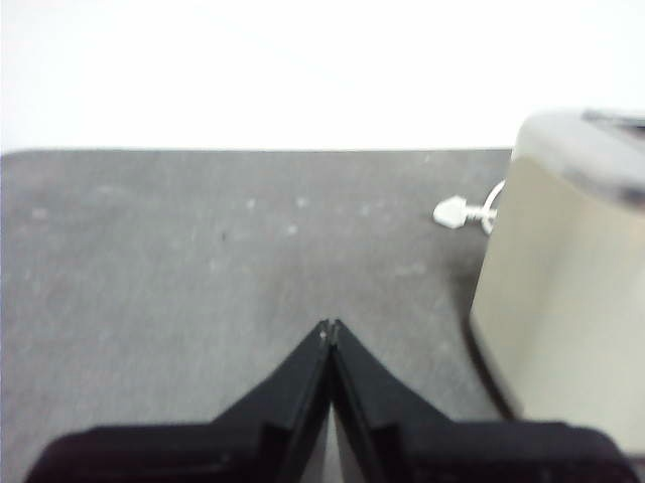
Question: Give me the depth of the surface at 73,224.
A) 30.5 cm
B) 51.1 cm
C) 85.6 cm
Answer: B

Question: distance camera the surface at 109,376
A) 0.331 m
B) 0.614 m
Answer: A

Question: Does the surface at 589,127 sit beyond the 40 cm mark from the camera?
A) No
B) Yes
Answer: A

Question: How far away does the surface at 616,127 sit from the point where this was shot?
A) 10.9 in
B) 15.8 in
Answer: A

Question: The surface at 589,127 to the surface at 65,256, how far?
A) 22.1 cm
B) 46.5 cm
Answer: B

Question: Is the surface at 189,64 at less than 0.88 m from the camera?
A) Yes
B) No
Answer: A

